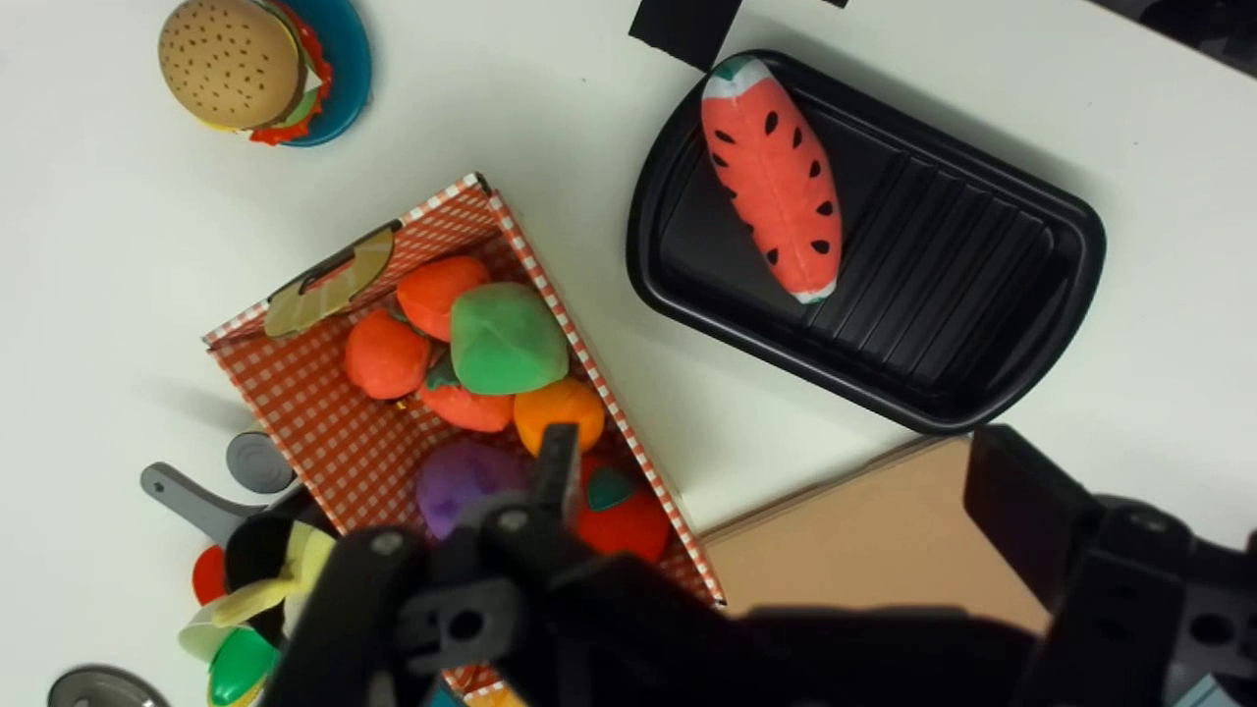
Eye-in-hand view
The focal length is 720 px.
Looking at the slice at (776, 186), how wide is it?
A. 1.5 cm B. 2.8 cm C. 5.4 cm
C.
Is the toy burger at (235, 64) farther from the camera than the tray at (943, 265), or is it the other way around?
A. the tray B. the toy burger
A.
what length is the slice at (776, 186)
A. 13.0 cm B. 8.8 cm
A.
